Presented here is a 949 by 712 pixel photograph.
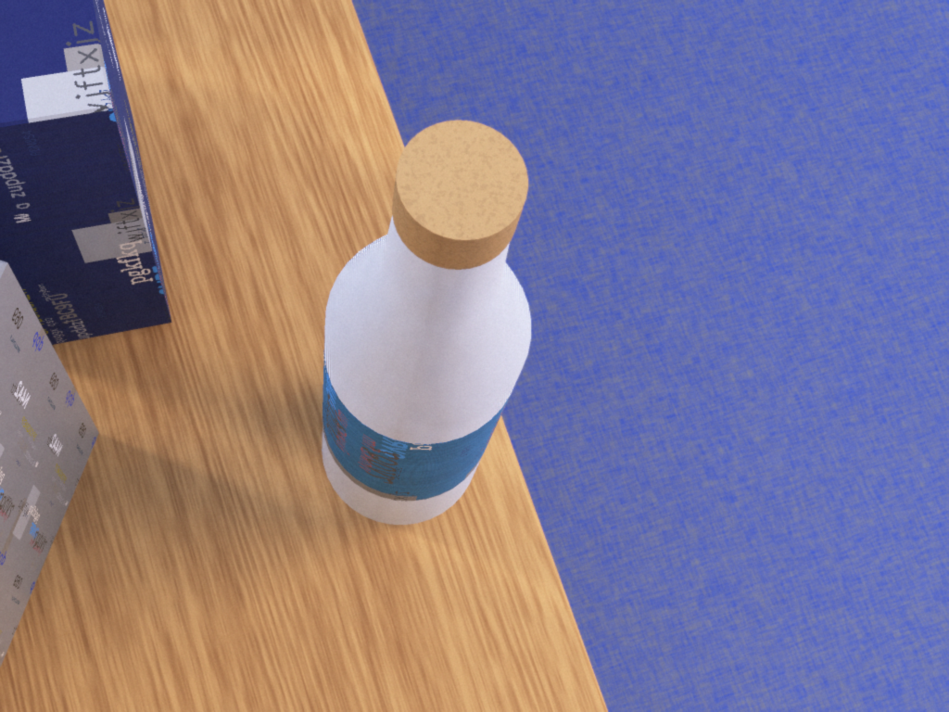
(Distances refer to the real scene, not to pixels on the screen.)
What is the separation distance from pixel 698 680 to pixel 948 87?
0.705m

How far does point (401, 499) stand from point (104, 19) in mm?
189

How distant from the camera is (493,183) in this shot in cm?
30.7

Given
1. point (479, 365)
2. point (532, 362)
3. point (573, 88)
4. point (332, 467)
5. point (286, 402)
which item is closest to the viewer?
point (479, 365)

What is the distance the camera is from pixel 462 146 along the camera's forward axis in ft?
1.015

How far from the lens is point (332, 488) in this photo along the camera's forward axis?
20.29 inches

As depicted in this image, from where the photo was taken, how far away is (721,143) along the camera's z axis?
4.657ft

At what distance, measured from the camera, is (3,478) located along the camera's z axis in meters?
0.413

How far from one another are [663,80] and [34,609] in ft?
3.553

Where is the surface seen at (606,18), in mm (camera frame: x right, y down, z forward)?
(141, -361, 1454)

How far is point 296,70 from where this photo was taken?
57.2 cm

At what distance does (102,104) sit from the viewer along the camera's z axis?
371mm

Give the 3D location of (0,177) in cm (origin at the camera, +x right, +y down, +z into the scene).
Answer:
(-13.7, -5.1, 39.2)

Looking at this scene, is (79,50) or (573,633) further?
(573,633)

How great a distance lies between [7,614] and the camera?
18.40 inches

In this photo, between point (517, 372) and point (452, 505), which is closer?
point (517, 372)

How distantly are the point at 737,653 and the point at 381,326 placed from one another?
965 mm

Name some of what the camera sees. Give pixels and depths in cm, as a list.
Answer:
- bottle (427, 329): 35.3 cm
